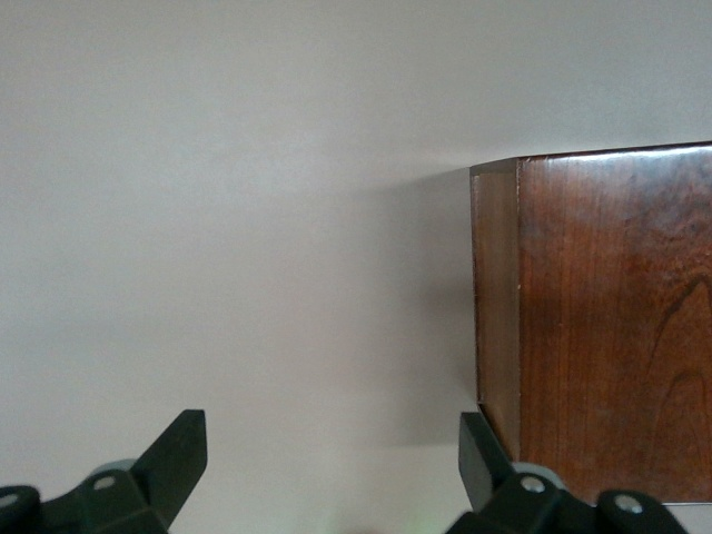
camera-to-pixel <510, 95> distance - 55cm
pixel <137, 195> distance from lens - 61cm
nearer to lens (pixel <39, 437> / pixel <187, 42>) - Pixel <187, 42>
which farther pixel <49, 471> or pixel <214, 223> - Pixel <49, 471>
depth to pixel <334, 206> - 59cm
